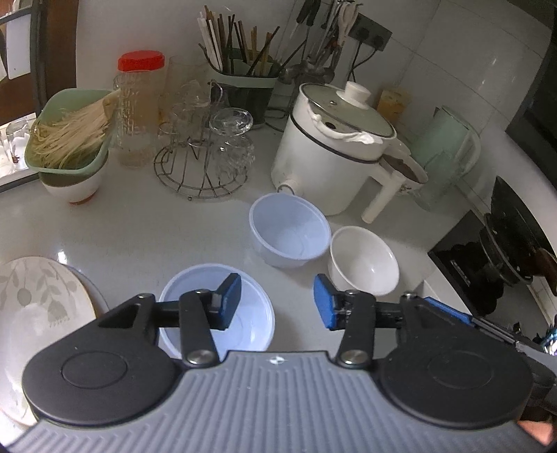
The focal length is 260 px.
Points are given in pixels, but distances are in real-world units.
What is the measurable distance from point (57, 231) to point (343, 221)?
1.569 ft

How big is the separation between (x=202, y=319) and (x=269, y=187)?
40.3cm

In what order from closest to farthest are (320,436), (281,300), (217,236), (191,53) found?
1. (320,436)
2. (281,300)
3. (217,236)
4. (191,53)

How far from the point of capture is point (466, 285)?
45.3cm

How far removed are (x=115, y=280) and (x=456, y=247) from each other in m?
0.69

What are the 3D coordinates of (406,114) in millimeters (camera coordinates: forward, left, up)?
(945, -536, 439)

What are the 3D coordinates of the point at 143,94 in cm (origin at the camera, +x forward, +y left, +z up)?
(36.0, 22.7, 20.8)

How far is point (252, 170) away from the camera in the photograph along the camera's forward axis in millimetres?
492

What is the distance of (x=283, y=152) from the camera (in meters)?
0.43

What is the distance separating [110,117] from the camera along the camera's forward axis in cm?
25.1

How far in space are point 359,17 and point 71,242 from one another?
0.86m

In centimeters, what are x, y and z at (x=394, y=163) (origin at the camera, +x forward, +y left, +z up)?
(62.1, -30.0, 14.5)

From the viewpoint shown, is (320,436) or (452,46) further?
(452,46)

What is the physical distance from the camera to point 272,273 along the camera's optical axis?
35.5cm

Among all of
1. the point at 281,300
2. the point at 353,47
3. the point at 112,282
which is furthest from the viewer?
the point at 353,47

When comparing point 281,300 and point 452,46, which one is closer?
point 281,300

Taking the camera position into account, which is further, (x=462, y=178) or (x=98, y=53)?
(x=462, y=178)

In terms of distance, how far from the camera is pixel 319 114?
0.35 metres

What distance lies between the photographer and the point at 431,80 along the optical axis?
80.0cm

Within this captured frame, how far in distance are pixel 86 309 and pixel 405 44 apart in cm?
115.1

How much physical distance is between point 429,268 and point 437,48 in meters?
0.87

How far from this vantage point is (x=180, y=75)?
405 mm

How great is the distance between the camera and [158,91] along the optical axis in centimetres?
37.0
